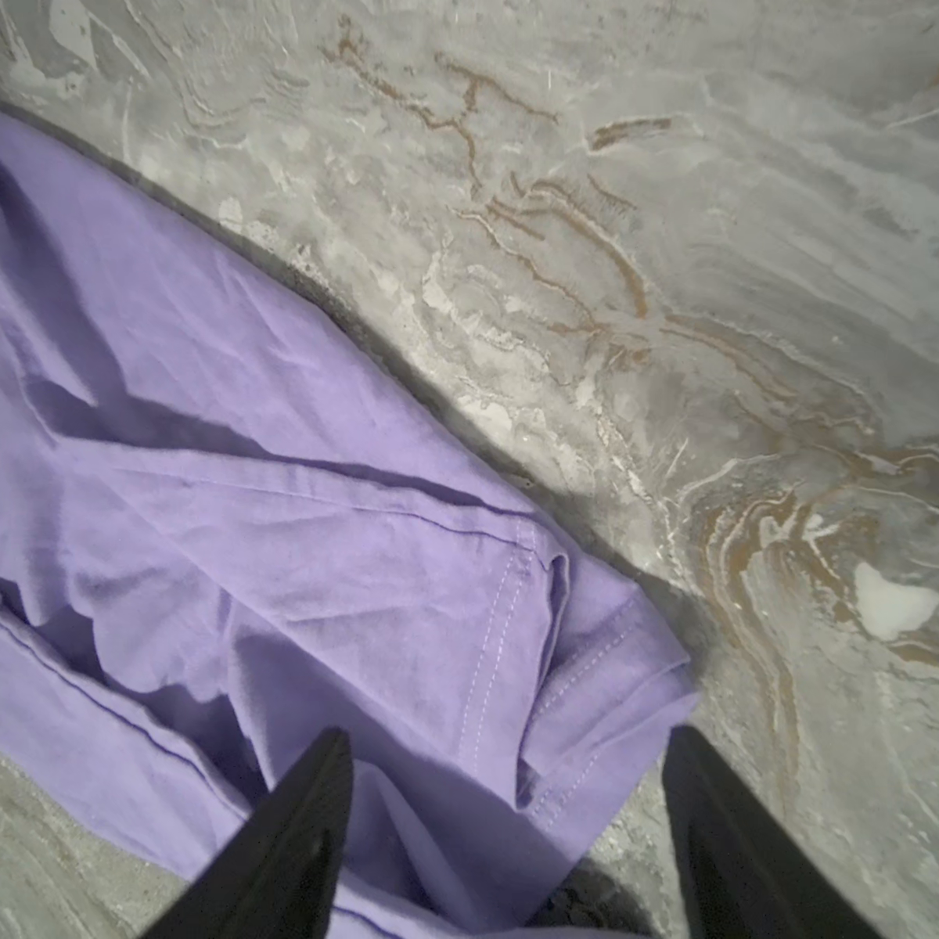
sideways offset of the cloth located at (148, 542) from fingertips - Left 160 mm
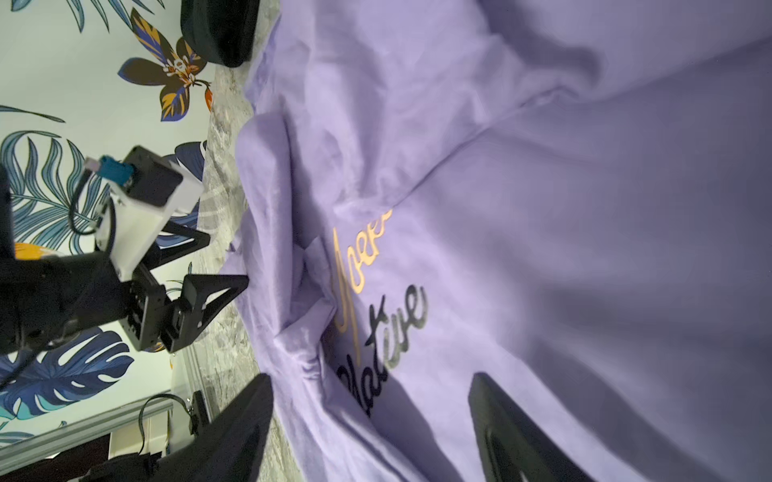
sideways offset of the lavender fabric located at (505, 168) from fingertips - Right 47 mm
